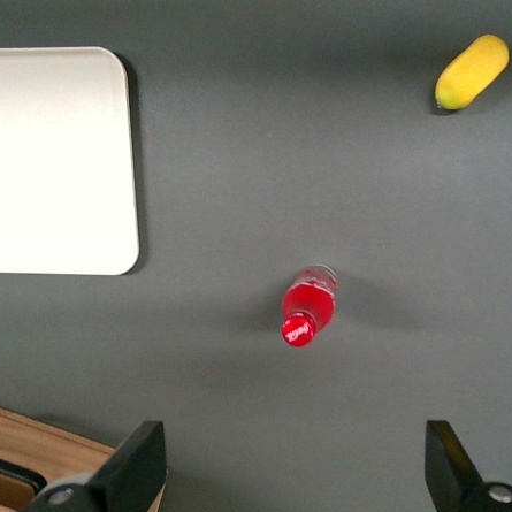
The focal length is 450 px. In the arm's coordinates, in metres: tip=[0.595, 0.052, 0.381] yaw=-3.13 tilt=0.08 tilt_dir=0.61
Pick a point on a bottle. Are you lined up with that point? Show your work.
Bottle: pixel (308, 302)
Spot straight below the gripper: (333, 264)
Offset right in the picture ≈ -0.018 m
Offset up in the picture ≈ -0.014 m
Picture right, in the arm's axes = (cos(yaw), sin(yaw)) = (cos(-3.13), sin(-3.13)) = (-1.000, -0.012)
Picture up, in the arm's axes = (-sin(yaw), cos(yaw)) = (0.012, -1.000)
Move = offset right × picture right + offset up × picture up = -0.018 × (-1.000, -0.012) + (-0.014) × (0.012, -1.000) = (0.018, 0.014) m
New position = tip + move = (0.595, 0.052) + (0.018, 0.014) = (0.613, 0.066) m
Length of the move = √(0.018² + 0.014²) = 0.023 m
Lined up (within 0.02 m)? 0.023 ≥ 0.02, so no
